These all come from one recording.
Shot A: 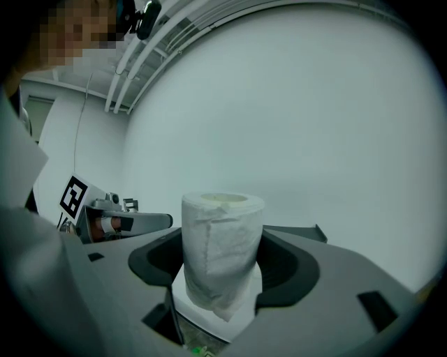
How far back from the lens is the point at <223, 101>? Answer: 37.8 cm
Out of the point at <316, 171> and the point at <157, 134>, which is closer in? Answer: The point at <316, 171>
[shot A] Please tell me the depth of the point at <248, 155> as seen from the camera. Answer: 31.2 cm
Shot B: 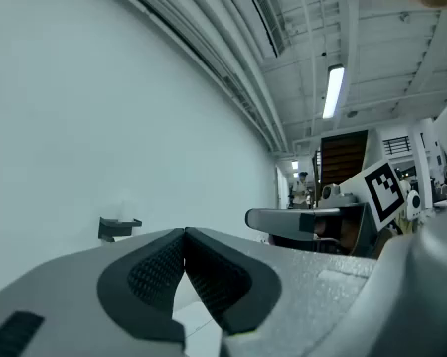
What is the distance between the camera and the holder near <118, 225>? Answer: 53.8 cm
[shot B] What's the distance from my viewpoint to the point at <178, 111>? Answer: 105.8 cm
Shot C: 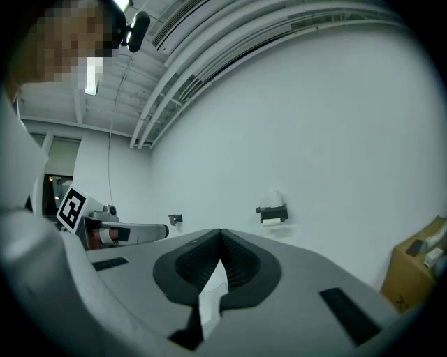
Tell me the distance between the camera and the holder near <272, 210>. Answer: 56.6 cm
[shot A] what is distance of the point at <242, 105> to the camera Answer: 33.5 cm
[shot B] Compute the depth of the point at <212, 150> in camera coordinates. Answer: 149.4 cm
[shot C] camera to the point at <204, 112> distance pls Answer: 118.3 cm
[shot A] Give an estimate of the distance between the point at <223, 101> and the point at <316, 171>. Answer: 41.1 cm
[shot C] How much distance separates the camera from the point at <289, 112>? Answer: 62.0 cm
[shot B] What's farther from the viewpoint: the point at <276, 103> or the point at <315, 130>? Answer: The point at <315, 130>
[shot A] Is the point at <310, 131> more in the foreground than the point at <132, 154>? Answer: Yes
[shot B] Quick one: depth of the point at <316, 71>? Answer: 182.8 cm
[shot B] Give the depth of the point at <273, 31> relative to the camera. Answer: 113.1 cm
